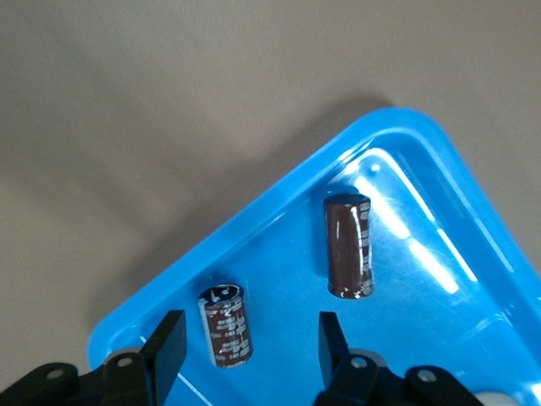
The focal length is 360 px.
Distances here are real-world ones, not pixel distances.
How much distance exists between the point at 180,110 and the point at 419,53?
0.485 feet

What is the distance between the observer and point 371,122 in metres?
0.186

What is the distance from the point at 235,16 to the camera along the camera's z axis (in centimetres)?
20.5

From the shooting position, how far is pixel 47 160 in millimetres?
223

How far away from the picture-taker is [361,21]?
20.6cm

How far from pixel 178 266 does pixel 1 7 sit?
178mm

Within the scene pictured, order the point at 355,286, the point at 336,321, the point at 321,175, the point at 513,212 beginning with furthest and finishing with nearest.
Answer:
the point at 513,212 > the point at 355,286 > the point at 321,175 > the point at 336,321

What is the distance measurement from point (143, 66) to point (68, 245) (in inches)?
5.04

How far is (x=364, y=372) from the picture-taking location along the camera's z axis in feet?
0.353

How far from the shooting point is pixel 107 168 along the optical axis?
225 millimetres

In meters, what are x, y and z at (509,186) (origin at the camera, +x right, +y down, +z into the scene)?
(0.158, -0.011, 0.231)

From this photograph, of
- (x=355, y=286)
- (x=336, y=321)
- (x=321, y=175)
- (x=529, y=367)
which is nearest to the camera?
(x=336, y=321)

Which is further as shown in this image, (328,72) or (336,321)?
(328,72)

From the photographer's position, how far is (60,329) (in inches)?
9.91

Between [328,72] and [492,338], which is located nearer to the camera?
[328,72]

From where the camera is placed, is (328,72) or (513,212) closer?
(328,72)

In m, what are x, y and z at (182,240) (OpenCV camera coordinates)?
(-0.059, 0.025, 0.237)

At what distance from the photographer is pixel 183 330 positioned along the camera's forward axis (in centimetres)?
15.4

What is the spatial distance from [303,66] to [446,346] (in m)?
0.221

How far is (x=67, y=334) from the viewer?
0.253 meters

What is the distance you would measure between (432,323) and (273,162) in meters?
0.162

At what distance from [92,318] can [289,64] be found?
218mm

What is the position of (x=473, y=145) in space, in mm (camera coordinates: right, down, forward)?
(130, -37, 224)
